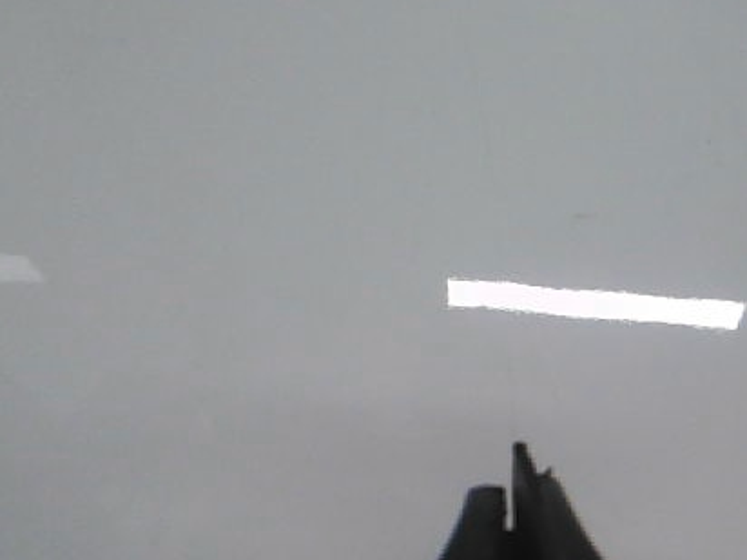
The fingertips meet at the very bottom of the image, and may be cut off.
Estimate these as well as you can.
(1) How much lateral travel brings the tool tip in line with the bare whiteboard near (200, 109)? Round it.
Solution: 12 cm left
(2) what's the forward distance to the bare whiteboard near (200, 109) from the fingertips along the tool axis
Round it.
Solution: Roughly 24 cm
